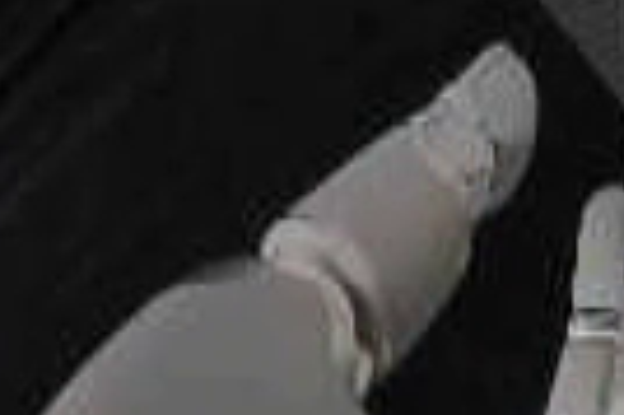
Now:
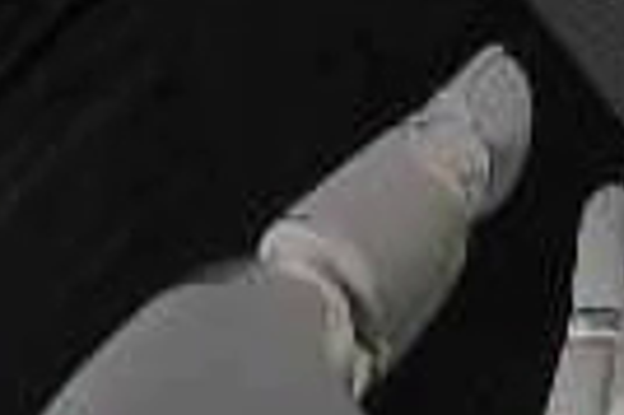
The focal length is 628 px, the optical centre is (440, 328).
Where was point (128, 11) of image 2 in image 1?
[131, 8]
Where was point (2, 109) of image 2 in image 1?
[5, 106]
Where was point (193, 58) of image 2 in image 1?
[196, 55]
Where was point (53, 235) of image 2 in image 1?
[56, 232]
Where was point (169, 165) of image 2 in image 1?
[173, 162]
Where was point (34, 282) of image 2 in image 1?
[37, 279]
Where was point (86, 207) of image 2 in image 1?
[89, 204]
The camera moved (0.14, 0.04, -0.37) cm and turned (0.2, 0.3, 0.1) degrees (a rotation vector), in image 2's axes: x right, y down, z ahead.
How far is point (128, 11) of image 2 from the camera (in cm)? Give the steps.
Same point in image 1: (131, 8)
Lens distortion: too large to triangulate
Estimated depth ≈ 121.5 cm
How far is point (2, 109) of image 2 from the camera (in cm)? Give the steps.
Same point in image 1: (5, 106)
Lens distortion: too large to triangulate
Estimated depth ≈ 127.6 cm
